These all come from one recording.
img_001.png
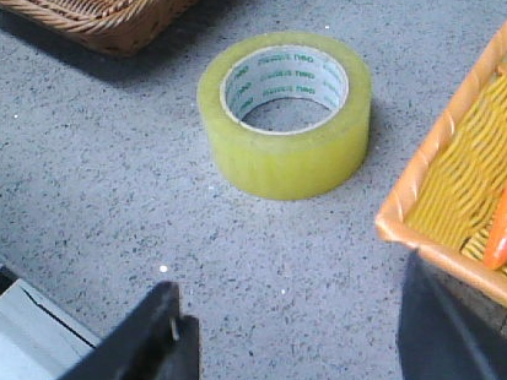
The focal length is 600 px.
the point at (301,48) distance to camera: 399 millimetres
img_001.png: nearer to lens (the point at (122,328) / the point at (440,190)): the point at (122,328)
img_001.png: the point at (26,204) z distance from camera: 405 millimetres
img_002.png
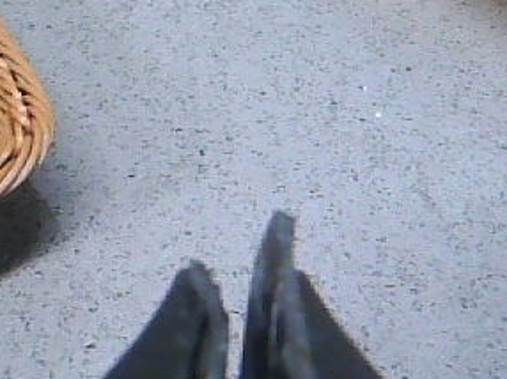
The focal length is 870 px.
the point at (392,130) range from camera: 396 millimetres
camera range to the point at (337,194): 373 millimetres
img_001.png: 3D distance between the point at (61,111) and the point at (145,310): 380 millimetres
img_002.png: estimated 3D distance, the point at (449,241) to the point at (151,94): 154 millimetres
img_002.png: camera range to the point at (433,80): 415 millimetres
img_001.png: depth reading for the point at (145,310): 102 millimetres
